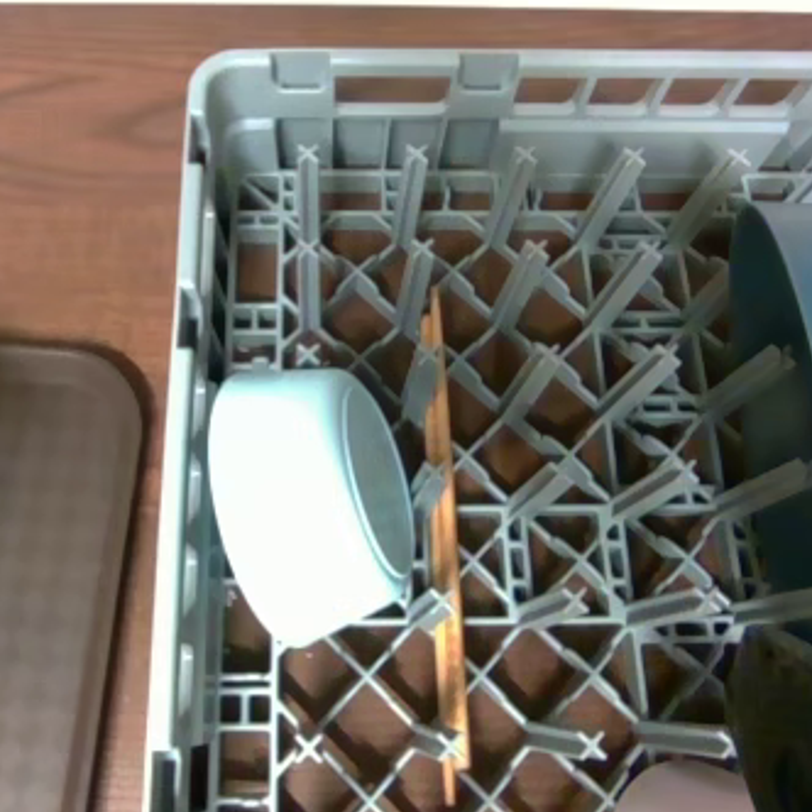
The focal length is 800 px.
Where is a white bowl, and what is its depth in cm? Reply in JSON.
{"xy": [314, 512], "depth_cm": 29.4}
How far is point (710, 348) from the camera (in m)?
0.42
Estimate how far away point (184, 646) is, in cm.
31.6
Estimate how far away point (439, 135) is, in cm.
44.3
